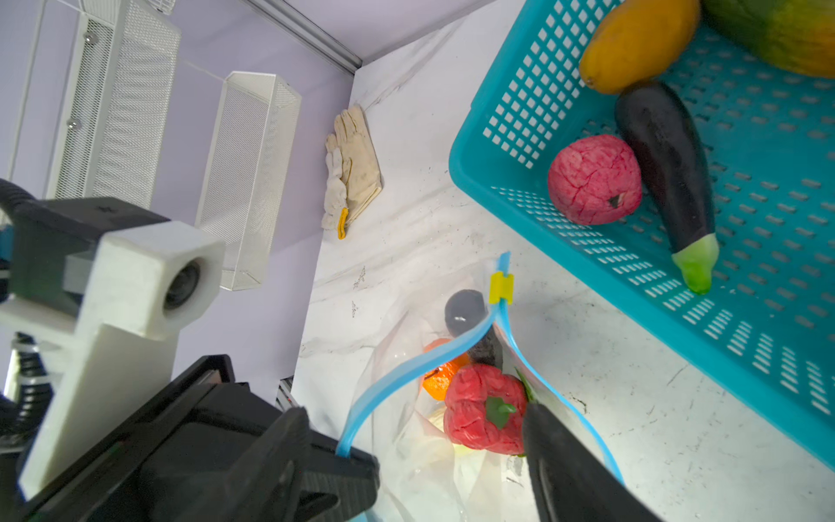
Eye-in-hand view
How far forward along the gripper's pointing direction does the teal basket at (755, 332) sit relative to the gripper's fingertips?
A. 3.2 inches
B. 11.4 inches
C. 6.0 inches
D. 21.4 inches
A. 3.2 inches
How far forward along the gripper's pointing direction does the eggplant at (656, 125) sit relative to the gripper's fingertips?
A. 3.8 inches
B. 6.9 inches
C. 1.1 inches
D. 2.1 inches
B. 6.9 inches
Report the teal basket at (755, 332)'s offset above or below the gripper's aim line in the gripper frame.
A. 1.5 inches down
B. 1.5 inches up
A. 1.5 inches down
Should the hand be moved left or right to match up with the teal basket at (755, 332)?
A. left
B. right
B. right
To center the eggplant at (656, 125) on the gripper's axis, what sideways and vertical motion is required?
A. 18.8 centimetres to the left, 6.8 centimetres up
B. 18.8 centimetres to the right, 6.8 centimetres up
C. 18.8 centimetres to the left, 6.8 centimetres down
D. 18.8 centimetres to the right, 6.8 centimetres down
B. 18.8 centimetres to the right, 6.8 centimetres up
